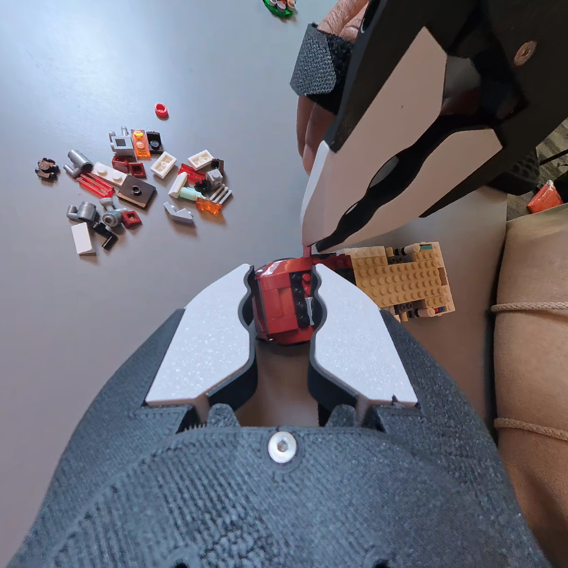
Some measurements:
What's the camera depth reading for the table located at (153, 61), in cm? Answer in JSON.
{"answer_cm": 16.6}
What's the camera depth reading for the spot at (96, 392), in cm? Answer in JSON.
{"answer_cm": 12.7}
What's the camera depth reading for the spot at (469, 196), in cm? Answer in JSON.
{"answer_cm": 28.2}
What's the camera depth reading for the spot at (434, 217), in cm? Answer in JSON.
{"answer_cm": 25.2}
